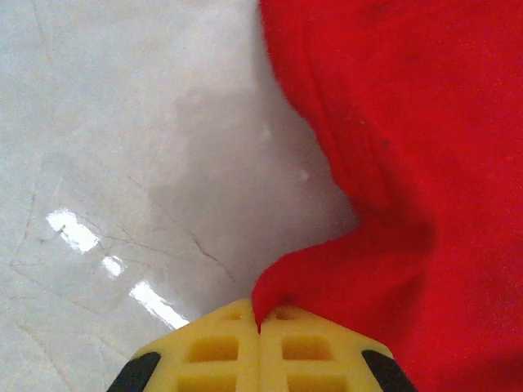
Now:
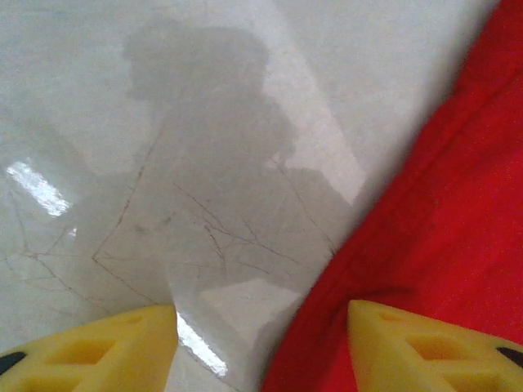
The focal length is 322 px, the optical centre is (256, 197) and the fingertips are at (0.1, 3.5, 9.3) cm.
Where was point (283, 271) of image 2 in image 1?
[160, 263]
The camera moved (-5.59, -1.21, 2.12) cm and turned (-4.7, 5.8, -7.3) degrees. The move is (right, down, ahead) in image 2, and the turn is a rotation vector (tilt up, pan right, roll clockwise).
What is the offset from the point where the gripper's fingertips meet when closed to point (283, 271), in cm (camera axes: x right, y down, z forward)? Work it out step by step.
In image 1: (160, 263)
Lens distortion: small
Corrected for the turn = (160, 263) rotated by (4.7, -5.8, 7.3) degrees = (119, 223)
Disparity in x = 119 - 283 = -164 px
Pixels from centre = 119 - 256 = -137 px
Depth = (focal length · move right - pixels from centre · move ahead) / disparity = (322 · (-5.59) - (-137) · 2.12) / (-164) = (-1799.98 - (-290.44)) / (-164) = -1509.54 / (-164) = 9.2 cm
Right of the camera = (x - centre x) · depth / focal length = (283 - 256) · 9.2 / 322 = 0.8 cm
Down from the camera = (y - centre y) · depth / focal length = (271 - 197) · 9.2 / 322 = 2.1 cm
Offset = (right, down, depth) - fingertips = (0.8, 2.1, 9.2) - (0.1, 3.5, 9.3) = (0.7, -1.4, -0.1) cm
Between the fingers? maybe
